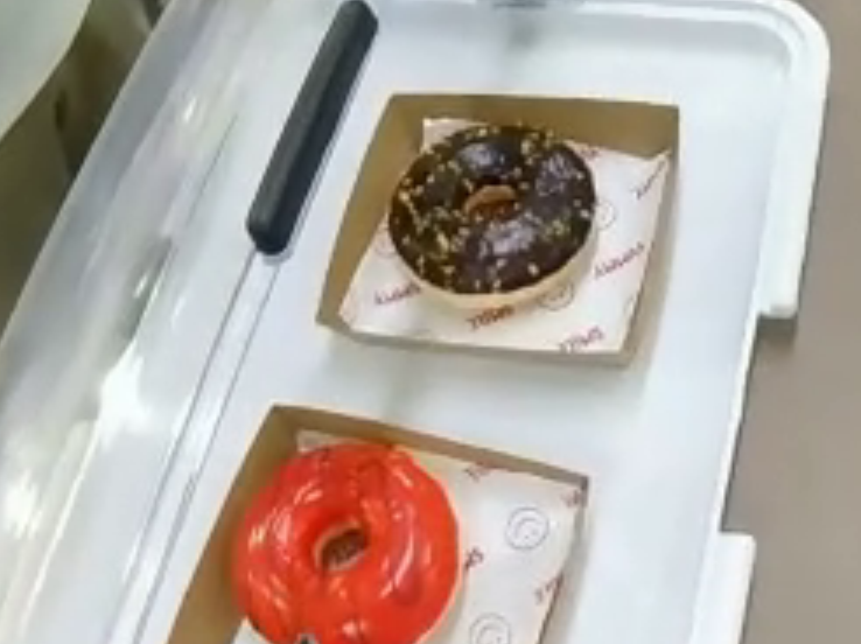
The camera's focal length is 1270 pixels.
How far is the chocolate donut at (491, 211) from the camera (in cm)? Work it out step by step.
True size ≈ 9.1 cm
Edges: (414, 275), (572, 148)
Apparent size = √((572 − 414)² + (275 − 148)²) = 203 px
Distance = focal length × true size / apparent size = 1270 × 9.1 / 203 = 56.9 cm
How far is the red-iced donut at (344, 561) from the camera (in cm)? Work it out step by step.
True size ≈ 8.9 cm
Edges: (267, 638), (428, 477)
Apparent size = √((428 − 267)² + (638 − 477)²) = 228 px
Distance = focal length × true size / apparent size = 1270 × 8.9 / 228 = 49.6 cm
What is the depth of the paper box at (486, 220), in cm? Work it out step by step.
True size ≈ 14.7 cm
Edges: (345, 206), (669, 239)
Apparent size = √((669 − 345)² + (239 − 206)²) = 326 px
Distance = focal length × true size / apparent size = 1270 × 14.7 / 326 = 57.3 cm
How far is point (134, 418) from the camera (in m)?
0.348
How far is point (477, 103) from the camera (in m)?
0.596
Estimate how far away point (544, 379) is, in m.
0.540
